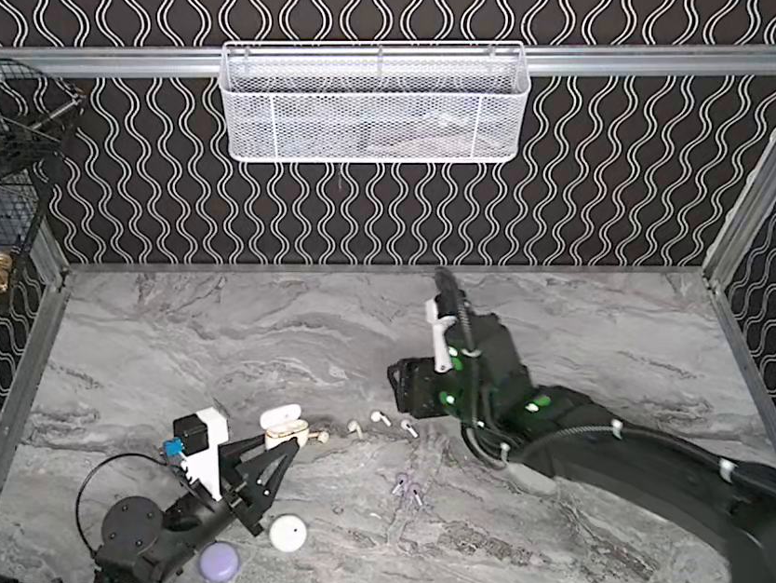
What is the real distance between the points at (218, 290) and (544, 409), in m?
0.696
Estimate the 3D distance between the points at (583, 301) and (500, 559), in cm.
49.7
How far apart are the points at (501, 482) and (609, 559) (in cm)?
16.7
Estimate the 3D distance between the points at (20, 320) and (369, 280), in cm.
59.8
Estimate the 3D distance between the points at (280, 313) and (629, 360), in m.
0.571
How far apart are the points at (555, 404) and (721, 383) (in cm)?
57.1
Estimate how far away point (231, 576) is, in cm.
88.4
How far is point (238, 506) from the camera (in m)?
0.708
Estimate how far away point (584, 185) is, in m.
1.131
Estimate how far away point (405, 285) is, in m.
1.219
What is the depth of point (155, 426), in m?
1.034
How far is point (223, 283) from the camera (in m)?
1.213
